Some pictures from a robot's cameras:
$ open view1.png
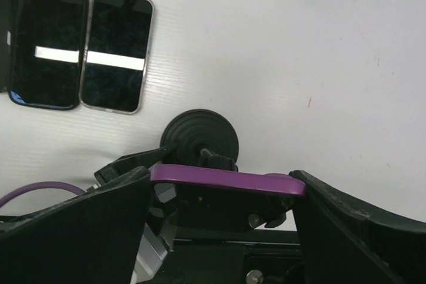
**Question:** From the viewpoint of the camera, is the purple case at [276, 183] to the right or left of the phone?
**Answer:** right

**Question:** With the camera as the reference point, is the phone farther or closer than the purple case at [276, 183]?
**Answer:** farther

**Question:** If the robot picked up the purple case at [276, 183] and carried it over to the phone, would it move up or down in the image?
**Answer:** up

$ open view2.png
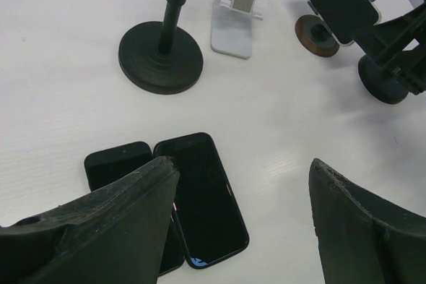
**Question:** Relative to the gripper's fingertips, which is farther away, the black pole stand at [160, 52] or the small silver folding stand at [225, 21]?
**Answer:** the small silver folding stand

